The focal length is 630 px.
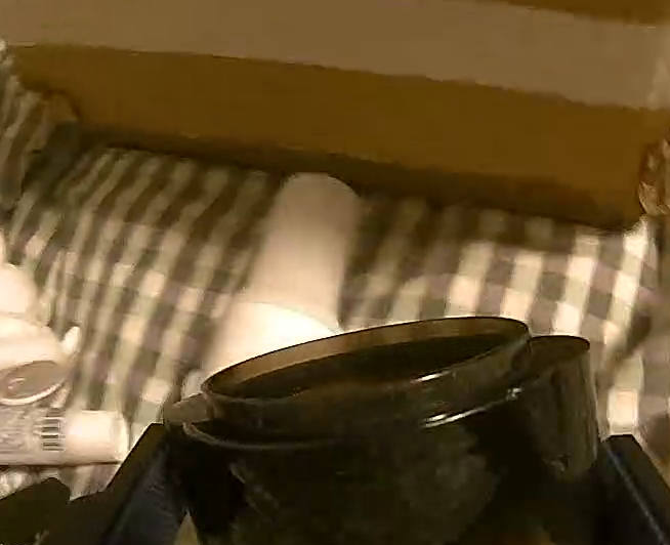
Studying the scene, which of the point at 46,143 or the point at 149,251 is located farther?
the point at 46,143

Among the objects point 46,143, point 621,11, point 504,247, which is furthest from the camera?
point 46,143

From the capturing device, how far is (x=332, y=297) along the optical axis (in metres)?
0.218

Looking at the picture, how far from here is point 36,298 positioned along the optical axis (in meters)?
0.257

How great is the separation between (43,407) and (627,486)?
0.761 feet

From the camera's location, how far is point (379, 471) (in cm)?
8.5

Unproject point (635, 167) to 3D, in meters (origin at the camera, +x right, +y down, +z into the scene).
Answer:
(0.094, -0.033, 0.180)

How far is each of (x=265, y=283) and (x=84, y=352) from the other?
3.80 inches

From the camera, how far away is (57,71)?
0.240 meters

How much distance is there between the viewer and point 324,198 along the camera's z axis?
233 mm

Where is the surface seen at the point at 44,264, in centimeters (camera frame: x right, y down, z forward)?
(-14.2, -0.4, 28.5)

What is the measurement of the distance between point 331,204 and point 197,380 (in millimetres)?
82

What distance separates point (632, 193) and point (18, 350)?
9.22 inches

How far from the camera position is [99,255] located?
269mm

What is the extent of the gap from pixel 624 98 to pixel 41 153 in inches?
10.83

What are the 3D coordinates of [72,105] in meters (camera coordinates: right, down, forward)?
(-0.120, -0.075, 0.262)

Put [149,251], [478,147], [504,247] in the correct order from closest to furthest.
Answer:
[478,147]
[504,247]
[149,251]

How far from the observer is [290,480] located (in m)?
0.088

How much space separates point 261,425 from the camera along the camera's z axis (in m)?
0.093

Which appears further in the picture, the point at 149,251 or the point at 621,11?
the point at 149,251

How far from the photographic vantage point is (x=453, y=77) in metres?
0.172

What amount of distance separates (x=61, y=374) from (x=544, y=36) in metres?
0.220
